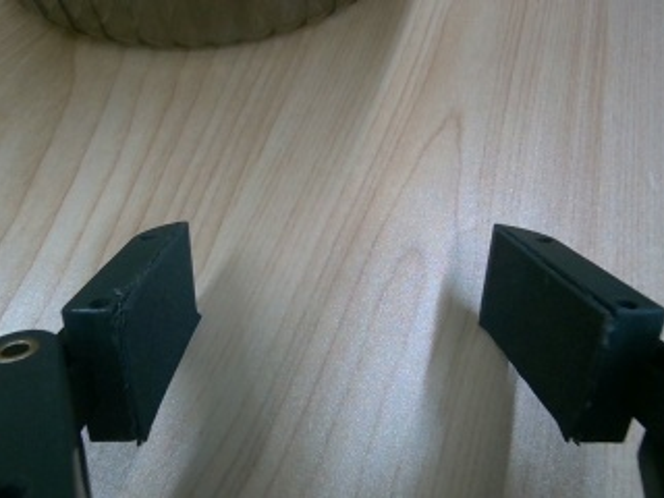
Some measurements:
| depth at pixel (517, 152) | 132 mm |
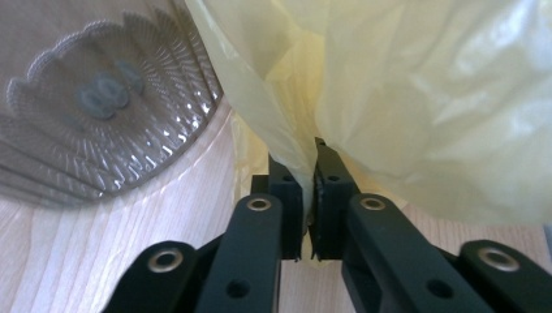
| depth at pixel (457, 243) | 105 mm |
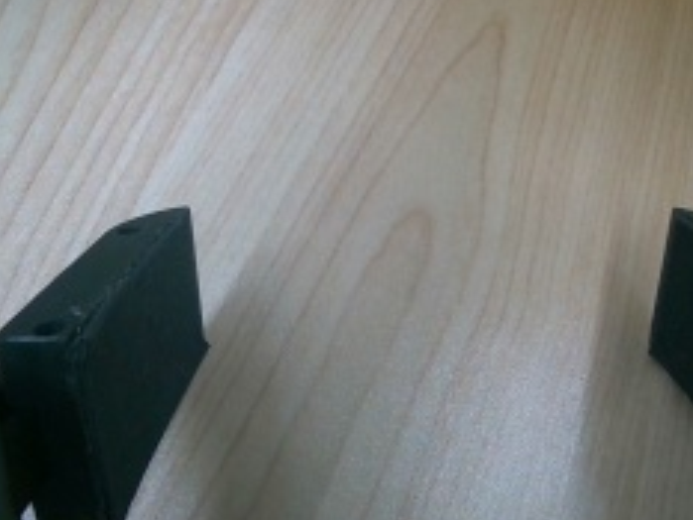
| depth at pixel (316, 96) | 125 mm |
